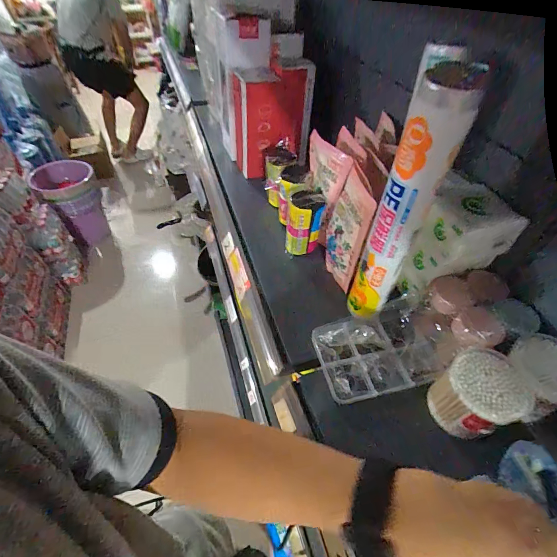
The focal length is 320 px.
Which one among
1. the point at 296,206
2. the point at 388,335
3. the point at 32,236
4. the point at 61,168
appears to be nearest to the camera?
the point at 388,335

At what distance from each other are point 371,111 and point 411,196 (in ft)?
1.043

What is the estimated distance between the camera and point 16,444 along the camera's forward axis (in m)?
0.187

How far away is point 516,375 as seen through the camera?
33.1 cm

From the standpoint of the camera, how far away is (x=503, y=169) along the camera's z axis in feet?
1.123

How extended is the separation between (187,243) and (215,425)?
257.0 centimetres

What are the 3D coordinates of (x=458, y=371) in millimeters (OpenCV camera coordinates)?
(190, 99, 335)

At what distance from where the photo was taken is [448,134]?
25.4cm

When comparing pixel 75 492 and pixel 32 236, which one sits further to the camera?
pixel 32 236

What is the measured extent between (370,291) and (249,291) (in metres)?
0.193

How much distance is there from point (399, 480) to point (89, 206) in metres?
2.594

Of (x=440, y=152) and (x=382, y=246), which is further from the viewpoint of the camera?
(x=382, y=246)

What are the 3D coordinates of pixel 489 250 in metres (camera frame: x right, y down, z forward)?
(0.256, -0.034, 0.384)

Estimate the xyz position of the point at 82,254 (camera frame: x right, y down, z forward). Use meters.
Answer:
(-1.241, -0.153, 2.005)

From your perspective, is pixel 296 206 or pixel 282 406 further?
pixel 296 206

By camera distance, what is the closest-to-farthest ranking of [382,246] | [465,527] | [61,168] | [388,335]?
1. [465,527]
2. [382,246]
3. [388,335]
4. [61,168]

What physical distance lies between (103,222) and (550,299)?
266.8 centimetres

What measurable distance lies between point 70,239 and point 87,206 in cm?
39.5

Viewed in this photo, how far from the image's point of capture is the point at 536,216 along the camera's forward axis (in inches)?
14.33

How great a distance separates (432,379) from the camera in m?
0.388

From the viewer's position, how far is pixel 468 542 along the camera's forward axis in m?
0.196

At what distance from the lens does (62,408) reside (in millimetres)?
216

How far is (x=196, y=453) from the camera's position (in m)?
0.307
